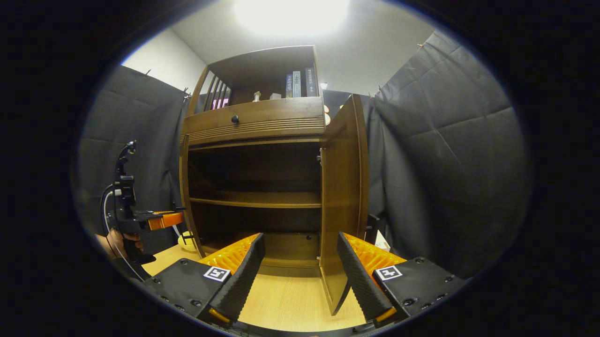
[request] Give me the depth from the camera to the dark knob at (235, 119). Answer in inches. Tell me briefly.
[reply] The depth of the dark knob at (235, 119) is 16.7in.
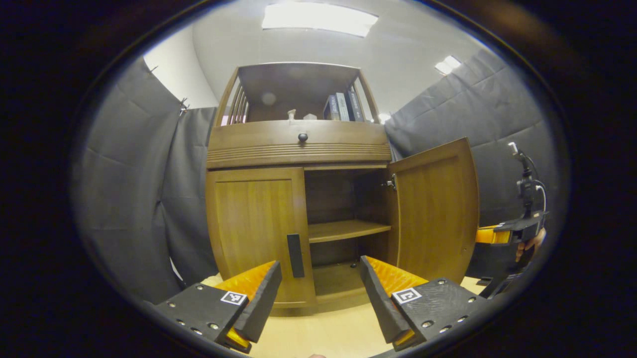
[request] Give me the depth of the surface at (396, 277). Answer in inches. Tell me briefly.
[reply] The depth of the surface at (396, 277) is 3.3in.
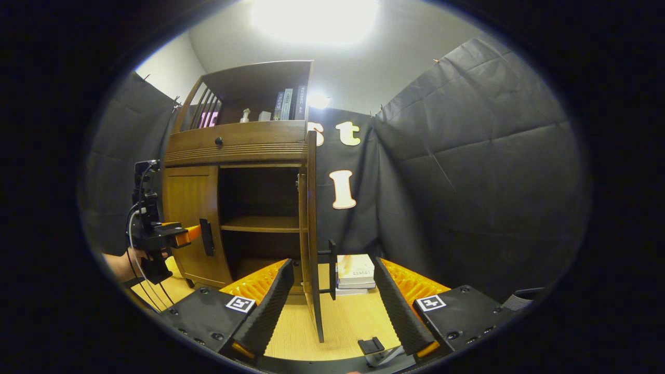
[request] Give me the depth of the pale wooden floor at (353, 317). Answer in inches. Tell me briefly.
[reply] The depth of the pale wooden floor at (353, 317) is 17.2in.
